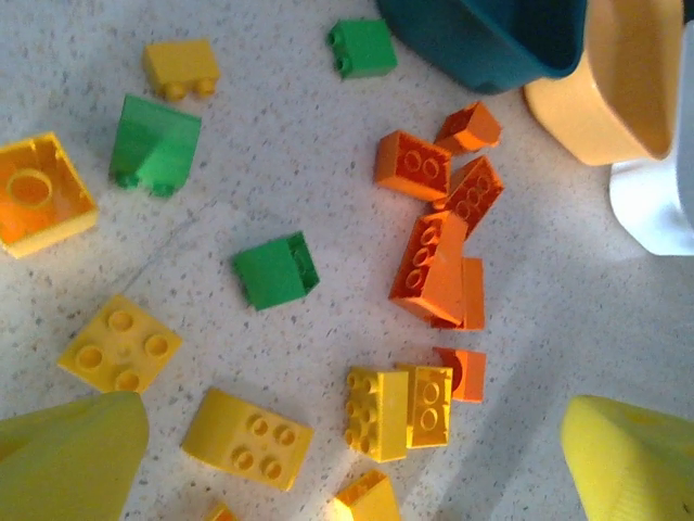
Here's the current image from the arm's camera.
The camera is separated from the spot at pixel x=375, y=484 by 244 mm.
Measured from the camera, the spot at pixel x=221, y=428 is 198 mm away.
Checking the spot at pixel x=92, y=177 against the spot at pixel x=393, y=213, the one with less depth is the spot at pixel x=92, y=177.
The spot at pixel x=517, y=442 lies at a distance from the spot at pixel x=221, y=428 of about 250 mm.
As the crow flies, the spot at pixel x=80, y=104 to the spot at pixel x=145, y=264 is 78 mm.
Of the spot at pixel x=145, y=264 and the spot at pixel x=517, y=442, the more remote from the camera is the spot at pixel x=517, y=442.
The straight-line distance between the spot at pixel x=92, y=177 and the spot at pixel x=393, y=213 is 176 mm.
The range from the camera to the spot at pixel x=80, y=104 is 191 mm.
